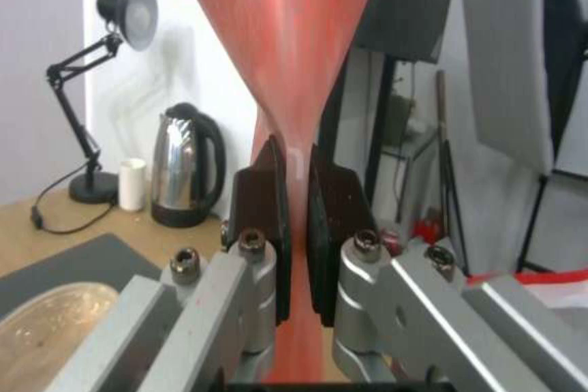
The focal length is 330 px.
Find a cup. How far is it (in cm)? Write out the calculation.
Pixel: (132, 168)
Edge pixels: (118, 184), (144, 184)
Size in pixels = 144 − 118 = 26 px
True size ≈ 6.7 cm
Distance = focal length × true size ÷ size in pixels = 330 × 6.7 ÷ 26 = 85.0 cm
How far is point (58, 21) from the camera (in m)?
1.166
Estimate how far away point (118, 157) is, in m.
1.227
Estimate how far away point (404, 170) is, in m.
1.716
